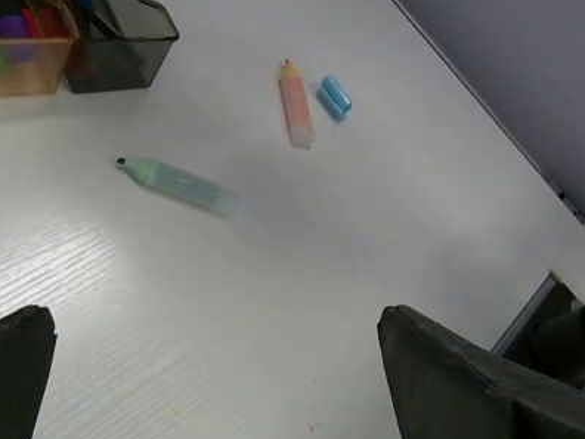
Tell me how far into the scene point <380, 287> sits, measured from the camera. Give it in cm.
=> 52.8 centimetres.
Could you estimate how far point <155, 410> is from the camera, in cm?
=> 36.9 centimetres.
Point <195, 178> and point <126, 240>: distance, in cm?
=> 8.2 centimetres.
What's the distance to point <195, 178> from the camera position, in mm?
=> 467 millimetres.
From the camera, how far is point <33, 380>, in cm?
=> 12.8 centimetres.
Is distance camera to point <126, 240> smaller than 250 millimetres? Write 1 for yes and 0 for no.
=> 0
